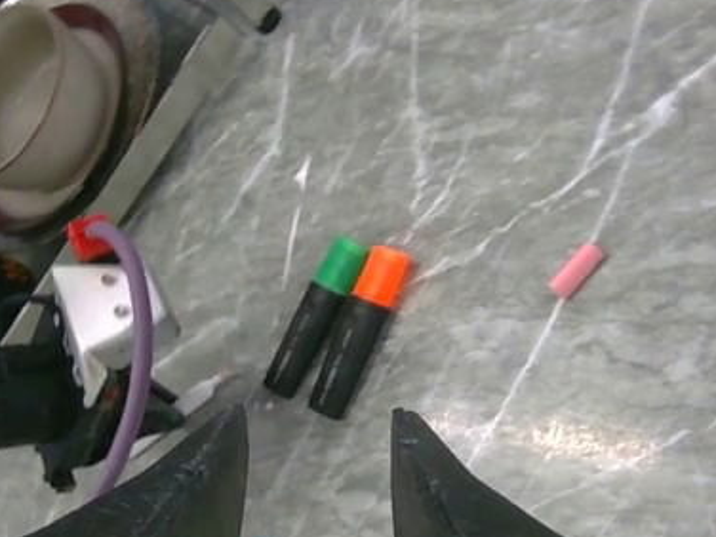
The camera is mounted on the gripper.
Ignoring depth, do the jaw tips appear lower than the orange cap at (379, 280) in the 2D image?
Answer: Yes.
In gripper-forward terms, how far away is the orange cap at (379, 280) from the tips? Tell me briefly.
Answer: Around 0.222 m to go.
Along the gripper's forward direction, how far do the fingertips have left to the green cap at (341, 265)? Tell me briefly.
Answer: Around 0.243 m forward.
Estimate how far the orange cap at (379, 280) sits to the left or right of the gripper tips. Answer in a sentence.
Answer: That's 0.025 m to the right.
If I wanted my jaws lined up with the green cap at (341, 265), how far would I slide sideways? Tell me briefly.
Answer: Just about 0.003 m to the right.
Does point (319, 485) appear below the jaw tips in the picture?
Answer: Yes.
